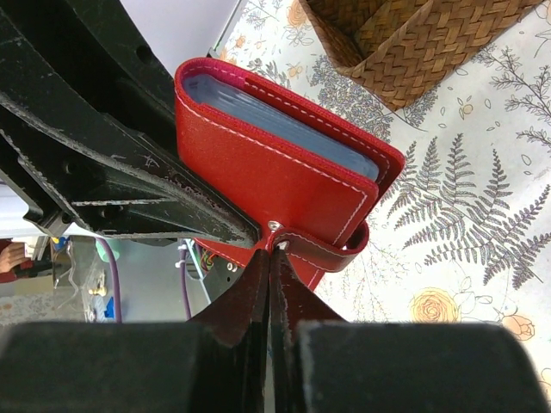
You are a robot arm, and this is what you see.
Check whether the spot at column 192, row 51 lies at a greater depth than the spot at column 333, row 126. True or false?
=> true
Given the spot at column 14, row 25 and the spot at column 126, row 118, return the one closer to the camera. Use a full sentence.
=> When the spot at column 14, row 25 and the spot at column 126, row 118 are compared by distance to the camera, the closer is the spot at column 14, row 25.
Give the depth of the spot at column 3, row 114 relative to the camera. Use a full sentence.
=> From the look of it, the spot at column 3, row 114 is 12.4 cm from the camera.
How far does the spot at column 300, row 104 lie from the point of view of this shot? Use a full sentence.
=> The distance from the camera to the spot at column 300, row 104 is 11.8 cm.
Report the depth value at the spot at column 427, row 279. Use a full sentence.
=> In camera coordinates, the spot at column 427, row 279 has a depth of 29.4 cm.
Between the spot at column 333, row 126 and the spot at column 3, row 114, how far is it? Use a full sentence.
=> From the spot at column 3, row 114 to the spot at column 333, row 126 it is 11.0 cm.
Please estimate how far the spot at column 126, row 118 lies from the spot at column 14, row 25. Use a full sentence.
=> The Euclidean distance from the spot at column 126, row 118 to the spot at column 14, row 25 measures 5.1 cm.
